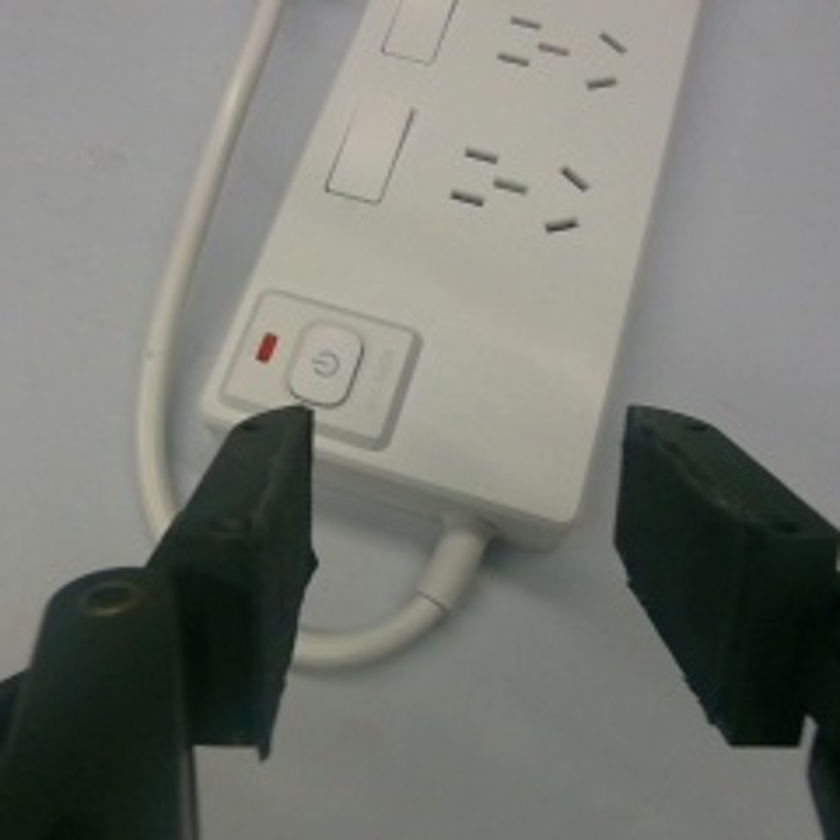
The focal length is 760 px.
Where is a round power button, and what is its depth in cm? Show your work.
Pixel: (327, 365)
Edge pixels: (295, 353), (354, 375)
Apparent size = sqrt((354 - 295)^2 + (375 - 353)^2) = 63 px
Physical size: about 1.4 cm
Distance = focal length * physical size / apparent size = 760 * 1.4 / 63 = 16.9 cm
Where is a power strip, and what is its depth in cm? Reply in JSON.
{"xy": [498, 225], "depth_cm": 17.8}
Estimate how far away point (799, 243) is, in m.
0.205
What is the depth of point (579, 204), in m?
0.181
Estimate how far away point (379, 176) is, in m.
0.180
